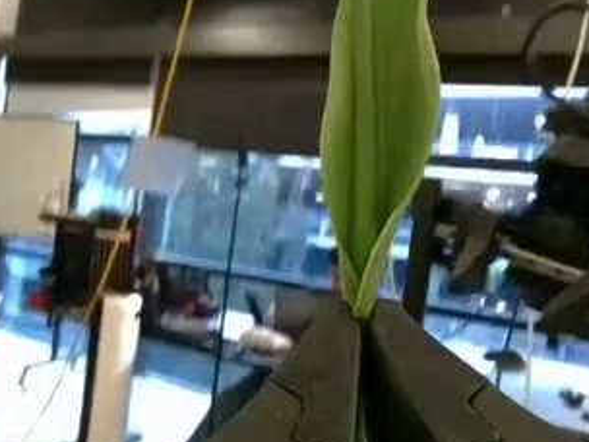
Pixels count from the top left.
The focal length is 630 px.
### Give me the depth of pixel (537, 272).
The depth is 1.4 feet.

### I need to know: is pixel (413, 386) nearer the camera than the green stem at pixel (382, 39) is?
Yes

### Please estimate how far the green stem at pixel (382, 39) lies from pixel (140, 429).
It's about 12.9 feet.

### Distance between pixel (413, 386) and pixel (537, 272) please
They're about 1.2 feet apart.

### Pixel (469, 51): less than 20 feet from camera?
Yes

